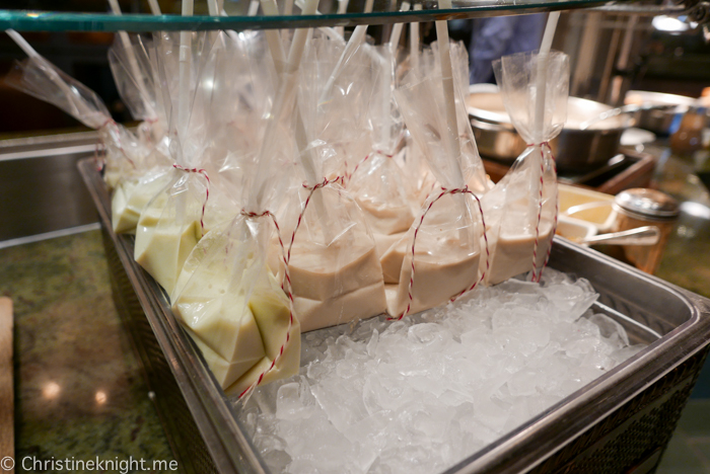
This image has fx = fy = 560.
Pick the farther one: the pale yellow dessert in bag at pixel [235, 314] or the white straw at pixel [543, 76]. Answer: the white straw
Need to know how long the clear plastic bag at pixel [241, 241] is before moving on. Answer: about 237 millimetres
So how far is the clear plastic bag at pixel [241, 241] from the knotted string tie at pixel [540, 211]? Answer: about 263 millimetres
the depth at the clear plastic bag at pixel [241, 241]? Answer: about 382 millimetres
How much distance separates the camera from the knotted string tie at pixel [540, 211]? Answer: about 490 millimetres
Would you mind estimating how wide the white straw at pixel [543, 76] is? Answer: about 9 millimetres
